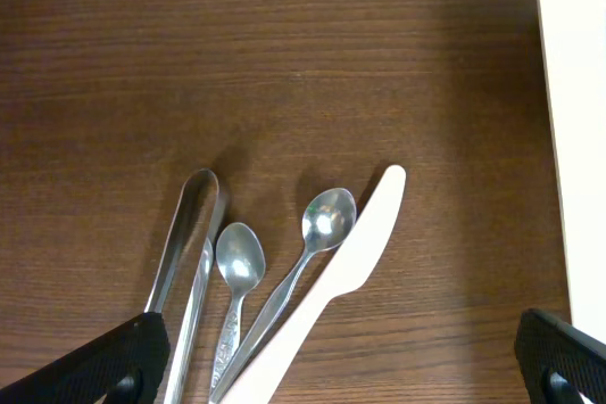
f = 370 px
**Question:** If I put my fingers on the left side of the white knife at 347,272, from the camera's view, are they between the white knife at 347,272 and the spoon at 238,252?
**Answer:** Yes

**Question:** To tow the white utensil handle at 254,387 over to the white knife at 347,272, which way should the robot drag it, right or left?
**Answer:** Right

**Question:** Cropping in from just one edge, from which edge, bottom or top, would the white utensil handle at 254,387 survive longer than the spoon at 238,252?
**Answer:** Top

